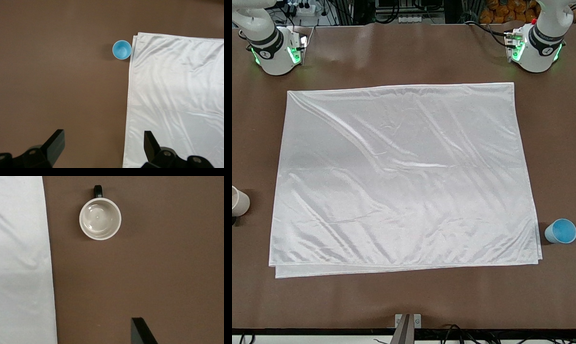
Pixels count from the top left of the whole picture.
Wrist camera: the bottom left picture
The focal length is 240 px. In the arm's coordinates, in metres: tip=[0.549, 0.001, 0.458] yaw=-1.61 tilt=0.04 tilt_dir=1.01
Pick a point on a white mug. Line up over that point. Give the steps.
White mug: at (99, 219)
Where the gripper would land: (77, 242)
Offset right in the image ~ 0.057 m
Offset up in the image ~ 0.059 m
Image right, in the arm's axes = (cos(yaw), sin(yaw)) = (cos(-1.61), sin(-1.61)) = (-0.039, -0.999)
Image up, in the arm's axes = (-sin(yaw), cos(yaw)) = (0.999, -0.039)
Move = offset right * image right + offset up * image up = 0.057 * (-0.039, -0.999) + 0.059 * (0.999, -0.039) = (0.057, -0.059) m
New position = tip + move = (0.549, 0.001) + (0.057, -0.059) = (0.606, -0.058) m
Length of the move = sqrt(0.057**2 + (-0.059)**2) = 0.082 m
Lined up before moving (within 0.02 m)? 0.082 >= 0.02, so no
